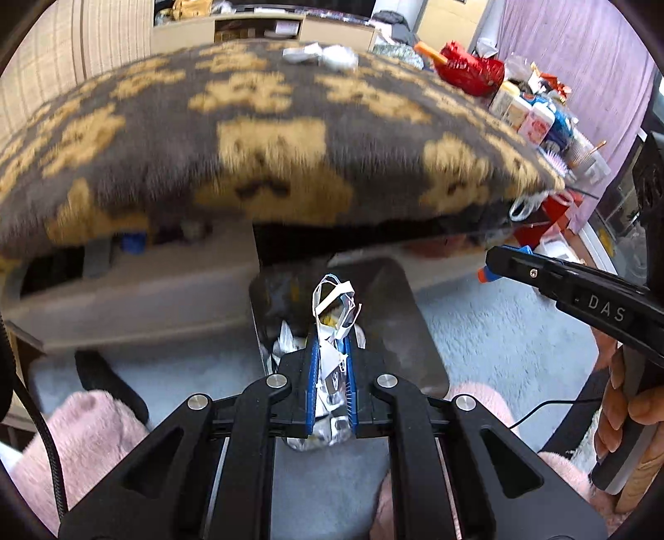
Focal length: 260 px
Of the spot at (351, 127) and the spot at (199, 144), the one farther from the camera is the spot at (351, 127).
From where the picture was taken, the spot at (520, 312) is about 64 centimetres away.
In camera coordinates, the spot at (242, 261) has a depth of 29 centimetres.
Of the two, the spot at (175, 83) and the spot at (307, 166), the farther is the spot at (175, 83).
